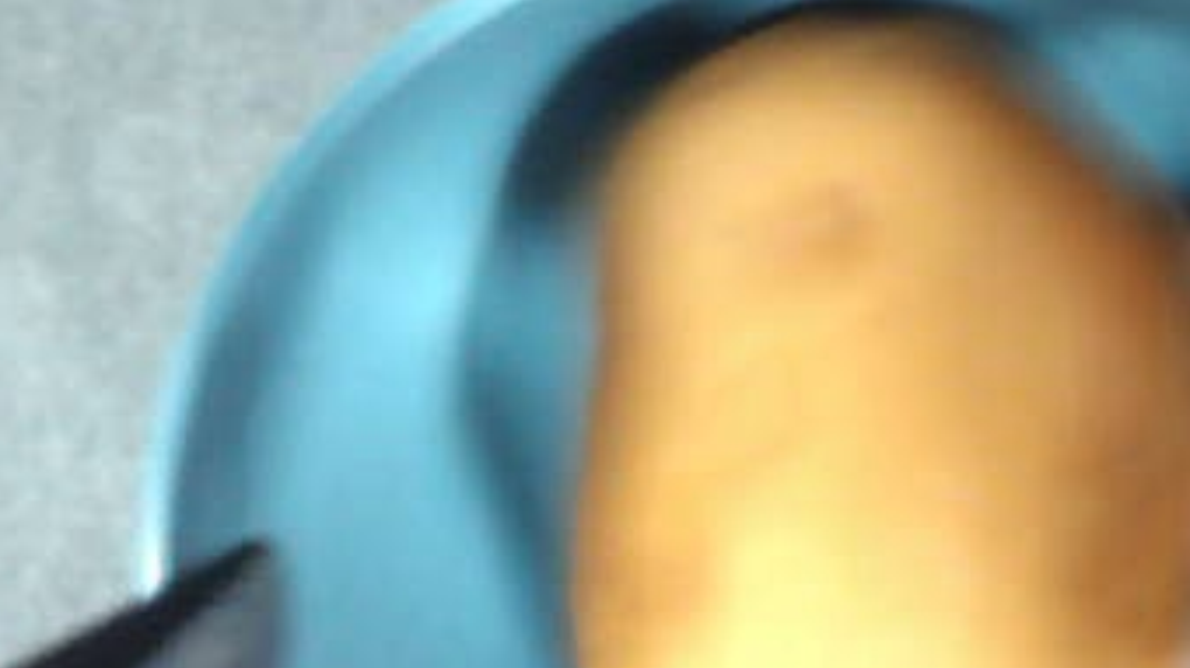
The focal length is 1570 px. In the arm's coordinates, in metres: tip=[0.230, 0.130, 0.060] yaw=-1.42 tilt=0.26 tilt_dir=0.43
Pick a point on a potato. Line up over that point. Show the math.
Potato: pixel (894, 540)
Spot straight below the gripper: (771, 576)
Offset right in the picture: about 0.010 m
Offset up in the picture: about 0.007 m
Picture right, in the arm's axes = (cos(yaw), sin(yaw)) = (cos(-1.42), sin(-1.42)) = (0.150, -0.989)
Picture up, in the arm's axes = (-sin(yaw), cos(yaw)) = (0.989, 0.150)
Move = offset right * picture right + offset up * picture up = 0.010 * (0.150, -0.989) + 0.007 * (0.989, 0.150) = (0.008, -0.009) m
New position = tip + move = (0.230, 0.130) + (0.008, -0.009) = (0.238, 0.121) m
Distance to move = sqrt(0.008^2 + (-0.009)^2) = 0.012 m
Already lined up (within 0.02 m)? 0.012 < 0.02, so yes
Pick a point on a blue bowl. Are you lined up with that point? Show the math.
Blue bowl: pixel (379, 452)
Spot straight below the gripper: (771, 576)
Offset right in the picture: about -0.041 m
Offset up in the picture: about 0.004 m
Picture right, in the arm's axes = (cos(yaw), sin(yaw)) = (cos(-1.42), sin(-1.42)) = (0.150, -0.989)
Picture up, in the arm's axes = (-sin(yaw), cos(yaw)) = (0.989, 0.150)
Move = offset right * picture right + offset up * picture up = -0.041 * (0.150, -0.989) + 0.004 * (0.989, 0.150) = (-0.002, 0.041) m
New position = tip + move = (0.230, 0.130) + (-0.002, 0.041) = (0.228, 0.171) m
Distance to move = sqrt((-0.002)^2 + 0.041^2) = 0.041 m
Lined up (within 0.02 m)? 0.041 >= 0.02, so no
